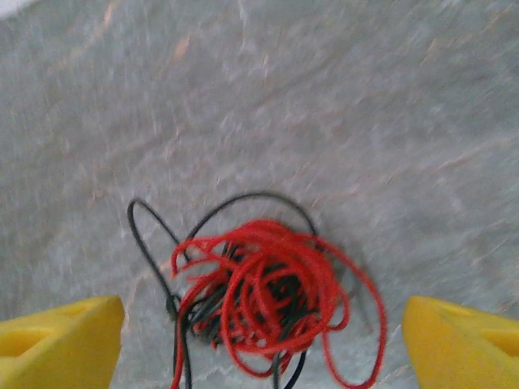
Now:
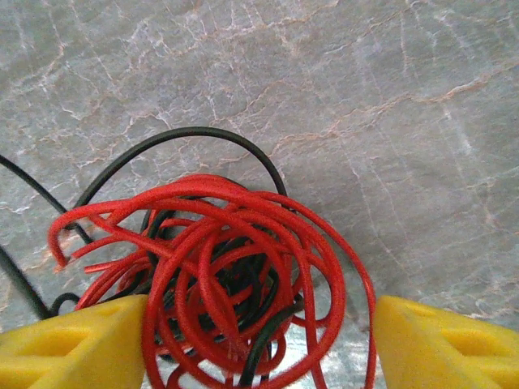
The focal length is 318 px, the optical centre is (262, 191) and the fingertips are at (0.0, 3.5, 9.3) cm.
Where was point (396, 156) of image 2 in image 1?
[403, 210]
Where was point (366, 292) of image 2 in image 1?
[378, 312]
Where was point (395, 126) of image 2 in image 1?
[401, 189]
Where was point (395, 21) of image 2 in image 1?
[401, 113]
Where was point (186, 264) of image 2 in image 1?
[248, 276]
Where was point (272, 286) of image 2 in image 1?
[305, 301]
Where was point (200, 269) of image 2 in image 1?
[256, 279]
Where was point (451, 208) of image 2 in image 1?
[444, 251]
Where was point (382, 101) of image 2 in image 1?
[391, 171]
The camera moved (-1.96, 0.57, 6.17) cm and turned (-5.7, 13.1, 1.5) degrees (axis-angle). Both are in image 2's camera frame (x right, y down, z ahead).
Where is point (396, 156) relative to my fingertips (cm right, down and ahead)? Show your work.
In image 1: (403, 210)
Lens distortion: small
Corrected for the turn = (403, 210) rotated by (5.7, -13.1, -1.5) degrees = (323, 175)
Disparity in x = 323 - 396 = -73 px
Pixels from centre = 323 - 262 = 61 px
Depth = (focal length * move right - pixels from centre * move ahead) / disparity = (318 * (-1.96) - 61 * 6.17) / (-73) = (-623.28 - 376.37) / (-73) = -999.65 / (-73) = 13.7 cm
Right of the camera = (x - centre x) * depth / focal length = (396 - 262) * 13.7 / 318 = 5.8 cm
Down from the camera = (y - centre y) * depth / focal length = (156 - 191) * 13.7 / 318 = -1.5 cm
From the fingertips = (right, down, depth) - fingertips = (5.8, -1.5, 13.7) - (0.0, 3.5, 9.3) = (5.8, -5.0, 4.4) cm
Is that point where the fingertips would close? no
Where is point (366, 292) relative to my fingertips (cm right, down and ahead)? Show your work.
In image 1: (378, 312)
Lens distortion: small
Corrected for the turn = (378, 312) rotated by (5.7, -13.1, -1.5) degrees = (301, 270)
Disparity in x = 301 - 366 = -65 px
Pixels from centre = 301 - 262 = 39 px
Depth = (focal length * move right - pixels from centre * move ahead) / disparity = (318 * (-1.96) - 39 * 6.17) / (-65) = (-623.28 - 240.63) / (-65) = -863.91 / (-65) = 13.3 cm
Right of the camera = (x - centre x) * depth / focal length = (366 - 262) * 13.3 / 318 = 4.3 cm
Down from the camera = (y - centre y) * depth / focal length = (292 - 191) * 13.3 / 318 = 4.2 cm
From the fingertips = (right, down, depth) - fingertips = (4.3, 4.2, 13.3) - (0.0, 3.5, 9.3) = (4.3, 0.7, 4.0) cm
Is that point where the fingertips would close? no
